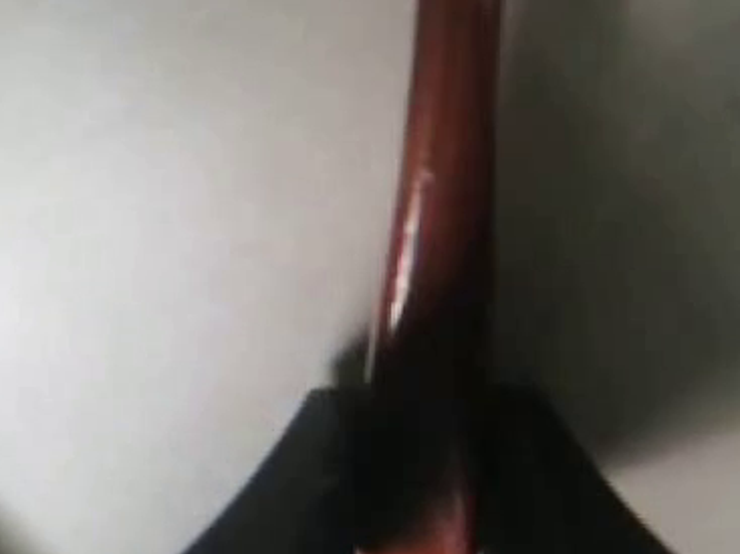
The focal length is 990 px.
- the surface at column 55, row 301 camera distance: 0.122 metres
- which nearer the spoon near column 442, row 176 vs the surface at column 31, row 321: The spoon near column 442, row 176
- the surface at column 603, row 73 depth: 0.095 metres
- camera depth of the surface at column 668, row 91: 0.095 metres
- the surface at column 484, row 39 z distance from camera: 0.089 metres
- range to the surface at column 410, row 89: 0.094 metres
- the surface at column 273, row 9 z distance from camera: 0.098 metres
